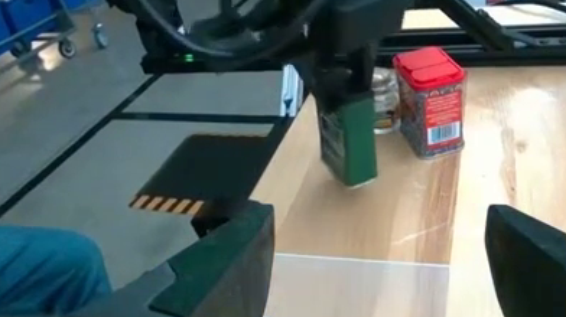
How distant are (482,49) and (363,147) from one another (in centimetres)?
26.2

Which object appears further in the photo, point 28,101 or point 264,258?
point 28,101

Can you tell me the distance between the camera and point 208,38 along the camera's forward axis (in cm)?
30.0

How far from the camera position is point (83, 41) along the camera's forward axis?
372.6 cm

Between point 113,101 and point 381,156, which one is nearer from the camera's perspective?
point 381,156

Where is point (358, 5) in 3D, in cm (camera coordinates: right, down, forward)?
(4.2, -8.4, 24.9)

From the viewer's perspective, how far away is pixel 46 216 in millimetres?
1990

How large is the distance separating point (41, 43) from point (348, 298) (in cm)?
386.9

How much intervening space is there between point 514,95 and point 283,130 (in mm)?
251

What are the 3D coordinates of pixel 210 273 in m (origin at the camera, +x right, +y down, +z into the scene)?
(-0.011, 0.017, 0.073)

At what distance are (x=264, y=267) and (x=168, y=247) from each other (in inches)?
64.75

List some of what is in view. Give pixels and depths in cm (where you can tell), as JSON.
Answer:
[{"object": "small jar", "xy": [381, 104]}, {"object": "red tin", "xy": [432, 100], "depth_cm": 38.3}]

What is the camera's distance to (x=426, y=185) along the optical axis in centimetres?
39.5

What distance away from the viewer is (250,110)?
232.7 centimetres

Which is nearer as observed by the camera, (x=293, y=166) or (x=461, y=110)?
(x=461, y=110)

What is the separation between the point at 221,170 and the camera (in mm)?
1921

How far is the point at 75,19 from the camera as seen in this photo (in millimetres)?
3878

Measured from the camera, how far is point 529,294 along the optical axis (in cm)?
8.1
